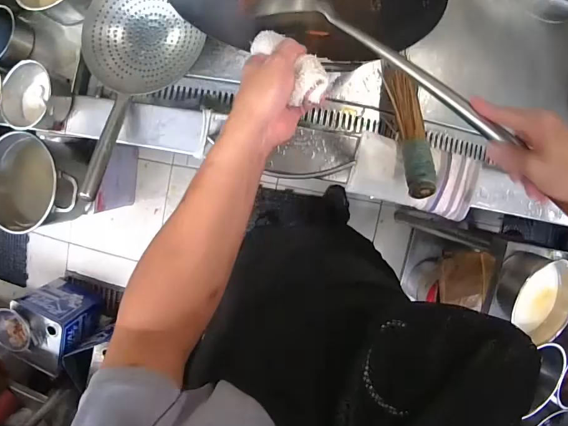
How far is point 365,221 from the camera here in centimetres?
145.7

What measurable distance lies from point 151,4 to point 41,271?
137.1 centimetres

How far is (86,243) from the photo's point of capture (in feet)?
4.849

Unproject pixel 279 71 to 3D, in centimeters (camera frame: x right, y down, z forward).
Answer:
(-0.2, -13.4, 34.8)

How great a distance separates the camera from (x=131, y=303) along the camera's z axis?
1.045 feet

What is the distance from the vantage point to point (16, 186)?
89.6 cm

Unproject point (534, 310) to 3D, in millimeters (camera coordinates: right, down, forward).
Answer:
(498, 200, 625)

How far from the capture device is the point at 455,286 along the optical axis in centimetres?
99.3

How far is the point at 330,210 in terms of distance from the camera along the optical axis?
1409mm

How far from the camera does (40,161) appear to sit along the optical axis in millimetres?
936

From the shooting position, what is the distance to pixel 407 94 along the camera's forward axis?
0.623m

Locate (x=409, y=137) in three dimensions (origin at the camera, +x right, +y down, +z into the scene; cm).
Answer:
(21.3, -12.2, 61.3)

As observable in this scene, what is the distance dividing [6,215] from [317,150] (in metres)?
0.860

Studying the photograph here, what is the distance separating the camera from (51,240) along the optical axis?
1459 mm
